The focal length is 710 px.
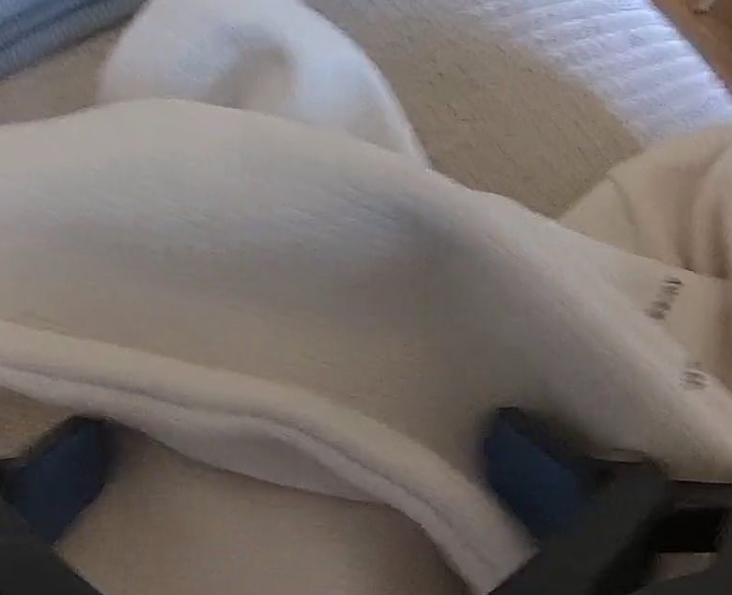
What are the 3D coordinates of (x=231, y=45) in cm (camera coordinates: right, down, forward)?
(-3.9, -7.4, 19.7)

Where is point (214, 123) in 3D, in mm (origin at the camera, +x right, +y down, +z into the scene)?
(-29, -34, 134)

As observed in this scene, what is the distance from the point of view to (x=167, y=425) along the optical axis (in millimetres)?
133

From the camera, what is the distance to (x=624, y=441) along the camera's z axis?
11.7cm

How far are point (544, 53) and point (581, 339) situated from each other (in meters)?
0.182

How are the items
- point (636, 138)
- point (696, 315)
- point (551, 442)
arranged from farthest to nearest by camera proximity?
point (636, 138) → point (696, 315) → point (551, 442)

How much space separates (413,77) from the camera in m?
0.253

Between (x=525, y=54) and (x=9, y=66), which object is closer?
(x=9, y=66)

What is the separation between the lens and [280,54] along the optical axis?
198 millimetres

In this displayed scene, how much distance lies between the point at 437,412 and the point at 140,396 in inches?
2.24

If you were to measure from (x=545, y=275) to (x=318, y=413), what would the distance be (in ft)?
0.158

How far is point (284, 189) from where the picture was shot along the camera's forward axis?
0.424 feet

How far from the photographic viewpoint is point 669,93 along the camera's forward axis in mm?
277

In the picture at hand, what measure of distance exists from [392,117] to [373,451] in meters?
0.120

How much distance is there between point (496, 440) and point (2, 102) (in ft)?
0.675

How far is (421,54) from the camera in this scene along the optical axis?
257mm

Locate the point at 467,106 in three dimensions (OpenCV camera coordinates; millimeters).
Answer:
(38, -69, 252)

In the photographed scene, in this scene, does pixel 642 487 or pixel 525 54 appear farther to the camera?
pixel 525 54

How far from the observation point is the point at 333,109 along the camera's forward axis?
0.666 ft

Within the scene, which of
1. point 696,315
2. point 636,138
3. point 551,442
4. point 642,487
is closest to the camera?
point 642,487

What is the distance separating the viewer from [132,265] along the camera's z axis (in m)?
0.132

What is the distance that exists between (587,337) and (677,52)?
0.808 ft

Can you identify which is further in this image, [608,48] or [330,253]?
[608,48]
